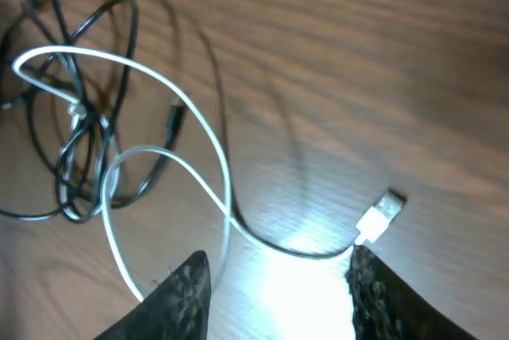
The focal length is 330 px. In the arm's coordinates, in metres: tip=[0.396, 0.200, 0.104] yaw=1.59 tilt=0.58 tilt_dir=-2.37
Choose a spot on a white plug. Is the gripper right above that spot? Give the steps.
White plug: pixel (373, 223)
Spot straight below the gripper: (349, 220)
Gap right in the picture ≈ 0.014 m
Gap up in the picture ≈ 0.000 m
Picture right, in the arm's axes = (cos(yaw), sin(yaw)) = (cos(1.59), sin(1.59)) = (-0.019, 1.000)
Picture up, in the arm's axes = (-sin(yaw), cos(yaw)) = (-1.000, -0.019)
Move = gap right × picture right + gap up × picture up = 0.014 × (-0.019, 1.000) + 0.000 × (-1.000, -0.019) = (0.000, 0.014) m
Target = tip + move = (0.396, 0.200) + (0.000, 0.014) = (0.396, 0.214) m
Distance to move = √(0.000² + 0.014²) = 0.014 m
Lined up (within 0.02 m)? 0.014 < 0.02, so yes
